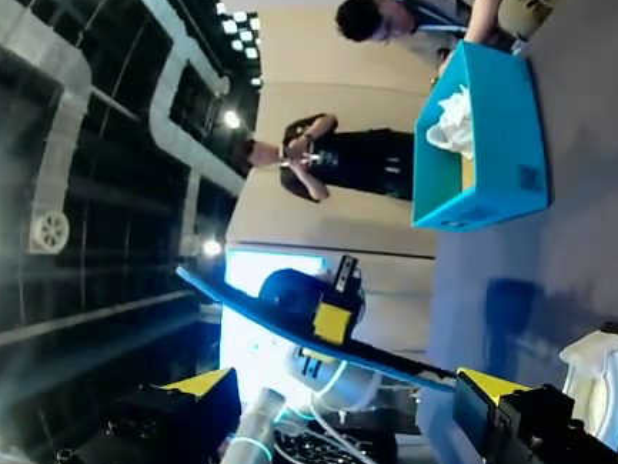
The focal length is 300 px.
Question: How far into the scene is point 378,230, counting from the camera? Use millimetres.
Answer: 2041 millimetres

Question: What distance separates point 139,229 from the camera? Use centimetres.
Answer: 393.3 centimetres

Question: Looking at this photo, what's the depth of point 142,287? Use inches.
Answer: 158.3 inches

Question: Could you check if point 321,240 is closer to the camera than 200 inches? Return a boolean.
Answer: true

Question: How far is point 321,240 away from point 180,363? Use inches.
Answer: 166.4 inches

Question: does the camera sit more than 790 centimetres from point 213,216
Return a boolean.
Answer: false

